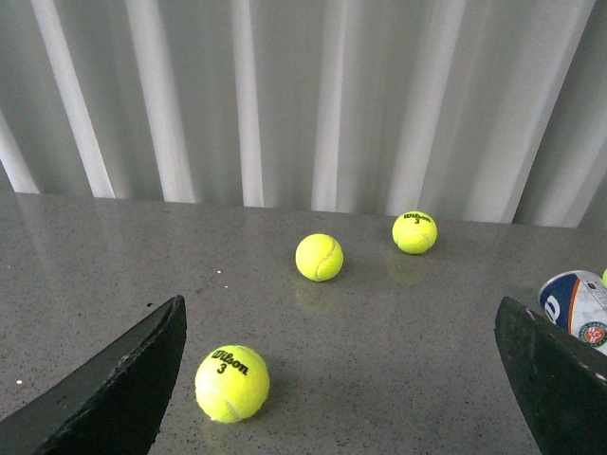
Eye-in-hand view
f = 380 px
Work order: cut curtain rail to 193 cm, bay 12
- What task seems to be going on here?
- The open gripper seems to be getting ready to pick up one of the tennis balls or the can.
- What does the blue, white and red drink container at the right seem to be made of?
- Thin metal
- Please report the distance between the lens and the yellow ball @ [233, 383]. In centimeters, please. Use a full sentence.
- The scene depth at the yellow ball @ [233, 383] is 32.1 cm.
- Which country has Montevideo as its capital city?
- Montevideo is the capital of Uruguay.
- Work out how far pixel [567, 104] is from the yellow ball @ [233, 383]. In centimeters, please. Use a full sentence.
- In the real scene, pixel [567, 104] and the yellow ball @ [233, 383] are separated by 66.7 cm, point to point.
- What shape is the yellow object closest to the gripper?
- It is round, like a sphere.
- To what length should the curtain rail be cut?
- The curtain rail should be cut to 193 cm.
